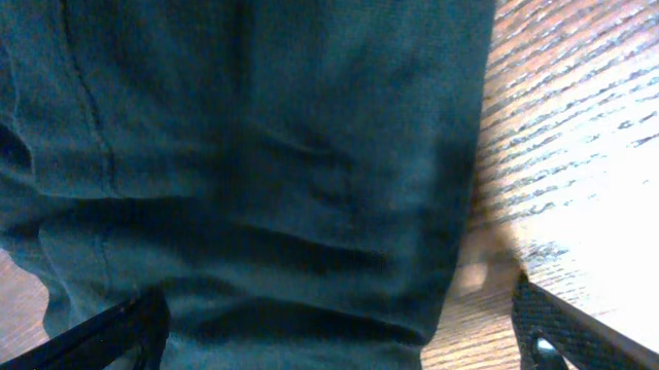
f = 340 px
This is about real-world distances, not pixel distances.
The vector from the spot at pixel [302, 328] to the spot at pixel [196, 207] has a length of 4.9 cm.
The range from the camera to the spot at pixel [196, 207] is 10.2 cm.
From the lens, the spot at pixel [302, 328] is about 10.2 cm away.
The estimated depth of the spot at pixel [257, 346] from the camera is 10.4 cm.
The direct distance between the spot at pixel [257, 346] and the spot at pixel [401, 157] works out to 7.3 cm.
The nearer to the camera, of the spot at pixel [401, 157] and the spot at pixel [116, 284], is the spot at pixel [401, 157].
